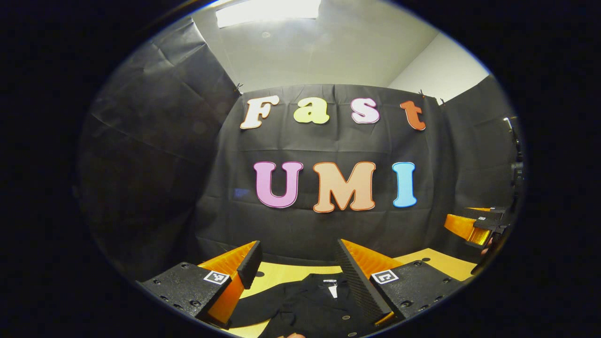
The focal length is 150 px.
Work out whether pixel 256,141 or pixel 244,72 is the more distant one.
pixel 244,72

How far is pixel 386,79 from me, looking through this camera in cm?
~157.6 centimeters

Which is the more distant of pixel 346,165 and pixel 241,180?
pixel 241,180

